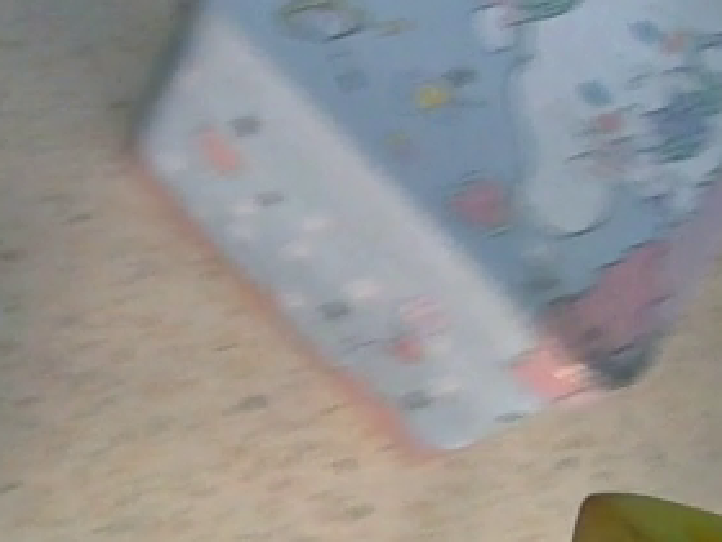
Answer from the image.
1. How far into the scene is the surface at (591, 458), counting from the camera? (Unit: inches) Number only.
12.2
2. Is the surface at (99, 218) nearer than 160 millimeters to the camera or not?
Nope.
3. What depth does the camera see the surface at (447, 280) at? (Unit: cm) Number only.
22.5
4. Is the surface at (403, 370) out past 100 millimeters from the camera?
Yep.
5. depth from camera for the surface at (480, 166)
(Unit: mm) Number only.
232
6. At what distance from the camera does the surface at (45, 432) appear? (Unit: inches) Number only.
9.3
